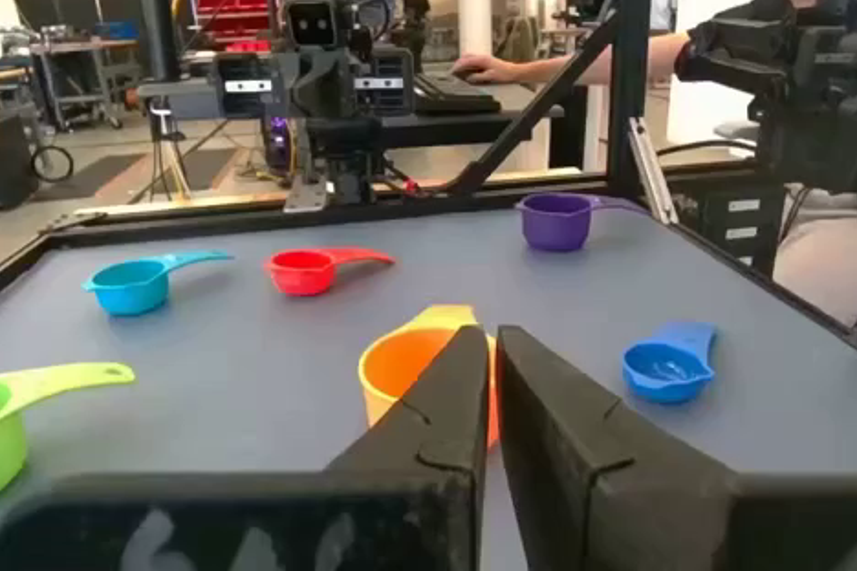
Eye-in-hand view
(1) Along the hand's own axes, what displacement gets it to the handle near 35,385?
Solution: Left 25.0 cm, down 14.1 cm, forward 20.3 cm.
